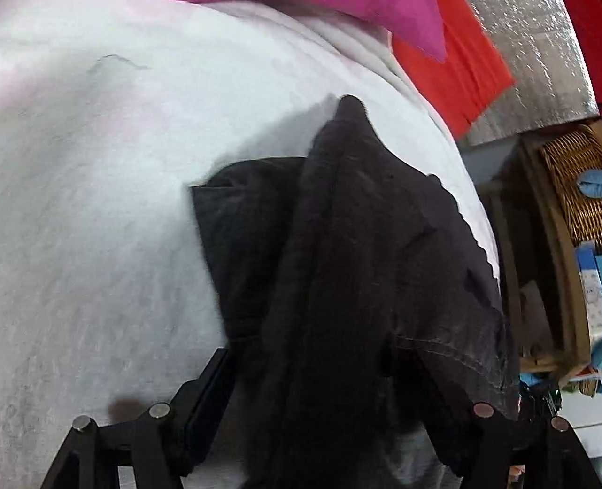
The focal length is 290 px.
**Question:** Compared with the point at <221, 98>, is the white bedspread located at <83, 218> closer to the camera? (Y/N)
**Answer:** Y

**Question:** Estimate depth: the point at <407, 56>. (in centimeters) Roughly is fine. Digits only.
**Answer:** 53

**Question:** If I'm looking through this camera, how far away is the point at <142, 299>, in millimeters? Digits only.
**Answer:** 86

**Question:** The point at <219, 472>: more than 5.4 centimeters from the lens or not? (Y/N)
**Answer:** Y

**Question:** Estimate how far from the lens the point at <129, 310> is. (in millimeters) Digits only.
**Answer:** 82

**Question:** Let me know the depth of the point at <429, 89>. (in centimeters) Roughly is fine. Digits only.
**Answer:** 58

